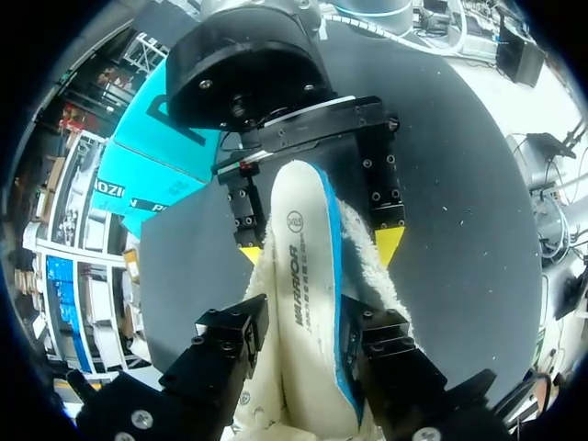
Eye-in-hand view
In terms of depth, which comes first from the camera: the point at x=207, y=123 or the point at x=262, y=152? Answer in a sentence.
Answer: I'd say the point at x=207, y=123.
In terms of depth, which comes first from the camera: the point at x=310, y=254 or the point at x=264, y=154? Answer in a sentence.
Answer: I'd say the point at x=310, y=254.
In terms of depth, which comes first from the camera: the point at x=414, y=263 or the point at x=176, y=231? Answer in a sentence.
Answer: I'd say the point at x=414, y=263.
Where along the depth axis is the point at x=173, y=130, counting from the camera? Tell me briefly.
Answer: 17.8 centimeters.
